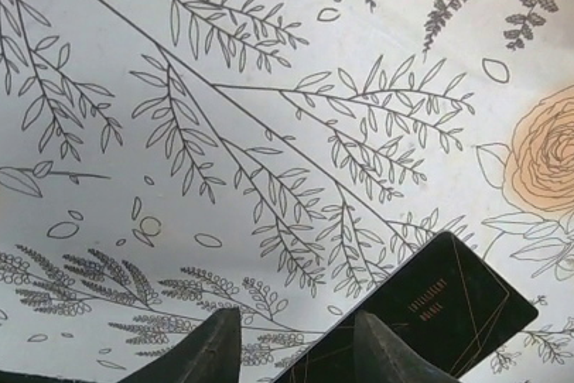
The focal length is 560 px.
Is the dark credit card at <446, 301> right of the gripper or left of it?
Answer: right
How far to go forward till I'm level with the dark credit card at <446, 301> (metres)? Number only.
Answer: 0.024
